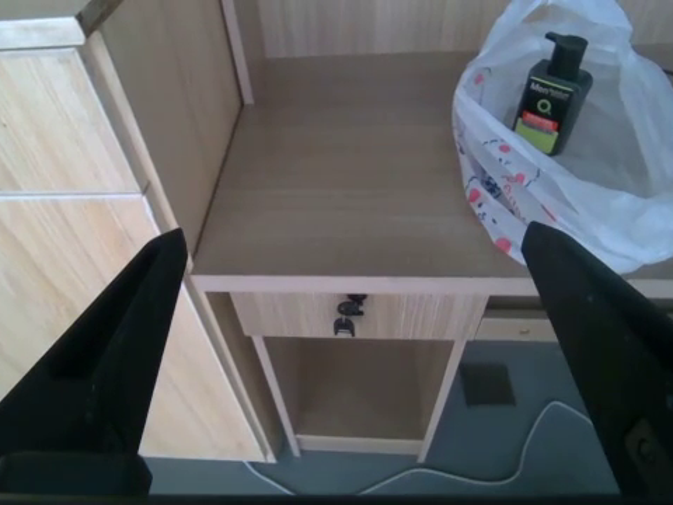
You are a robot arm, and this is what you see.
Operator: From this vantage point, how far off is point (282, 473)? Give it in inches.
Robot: Roughly 37.0 in.
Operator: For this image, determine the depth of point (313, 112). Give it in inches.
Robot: That's 24.6 in.
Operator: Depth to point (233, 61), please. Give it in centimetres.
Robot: Around 59.9 cm.
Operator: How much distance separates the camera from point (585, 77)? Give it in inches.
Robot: The camera is 19.5 in from point (585, 77).
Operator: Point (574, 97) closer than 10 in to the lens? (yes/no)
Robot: No.
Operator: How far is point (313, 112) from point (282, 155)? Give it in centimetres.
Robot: Best guess: 9.3 cm.
